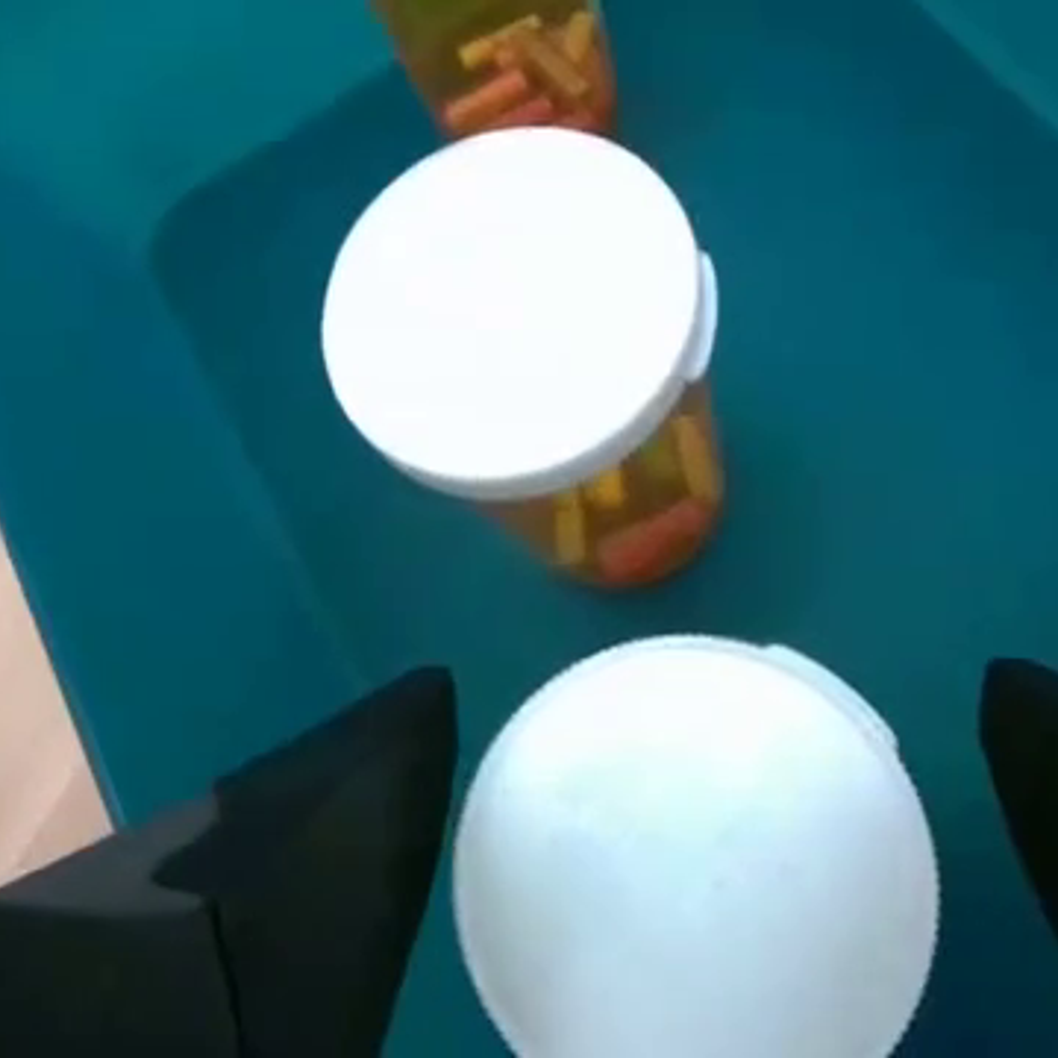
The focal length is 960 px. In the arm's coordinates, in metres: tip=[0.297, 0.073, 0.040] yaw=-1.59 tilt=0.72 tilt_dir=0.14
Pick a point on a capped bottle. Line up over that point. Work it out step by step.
Capped bottle: at (689, 853)
Where the gripper would land: (713, 705)
Gap right in the picture ≈ -0.001 m
Gap up in the picture ≈ -0.017 m
Picture right, in the arm's axes = (cos(yaw), sin(yaw)) = (cos(-1.59), sin(-1.59)) = (-0.019, -1.000)
Picture up, in the arm's axes = (-sin(yaw), cos(yaw)) = (1.000, -0.019)
Move = gap right · picture right + gap up · picture up = -0.001 · (-0.019, -1.000) + (-0.017) · (1.000, -0.019) = (-0.017, 0.001) m
New position = tip + move = (0.297, 0.073) + (-0.017, 0.001) = (0.280, 0.074) m
Distance to move = √((-0.017)² + 0.001²) = 0.017 m
Lined up already (within 0.02 m)? 0.017 < 0.02, so yes
